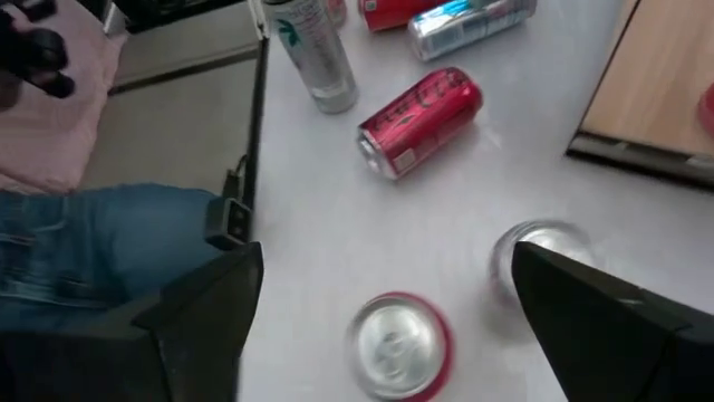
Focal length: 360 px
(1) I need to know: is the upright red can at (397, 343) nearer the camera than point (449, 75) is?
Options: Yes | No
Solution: Yes
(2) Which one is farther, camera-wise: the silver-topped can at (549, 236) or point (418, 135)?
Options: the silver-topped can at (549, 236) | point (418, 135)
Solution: point (418, 135)
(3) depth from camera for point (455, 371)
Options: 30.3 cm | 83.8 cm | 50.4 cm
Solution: 30.3 cm
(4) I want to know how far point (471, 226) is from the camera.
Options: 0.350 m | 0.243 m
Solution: 0.350 m
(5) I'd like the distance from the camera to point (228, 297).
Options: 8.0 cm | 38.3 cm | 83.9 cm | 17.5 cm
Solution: 8.0 cm
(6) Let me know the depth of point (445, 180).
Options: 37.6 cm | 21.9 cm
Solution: 37.6 cm
